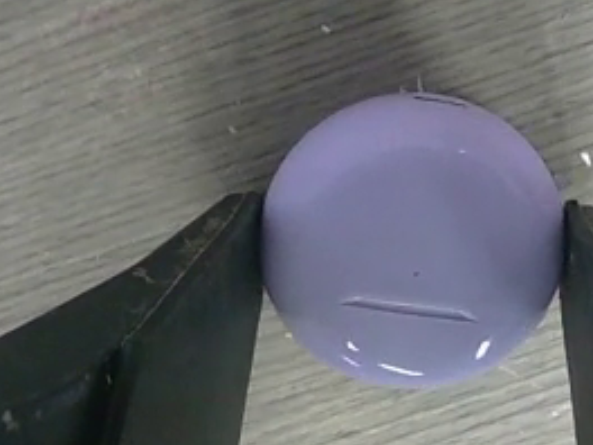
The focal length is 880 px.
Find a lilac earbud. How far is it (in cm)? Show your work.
Pixel: (414, 210)
Opposite edges: (413, 95), (413, 387)
Size in the image = 387 - 95 = 292 px
Physical size ≈ 4.5 cm
Distance from the camera = focal length · physical size / size in the image = 880 · 4.5 / 292 = 13.6 cm
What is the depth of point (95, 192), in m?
0.15
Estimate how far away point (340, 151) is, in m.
0.13
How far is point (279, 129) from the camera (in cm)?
14.6
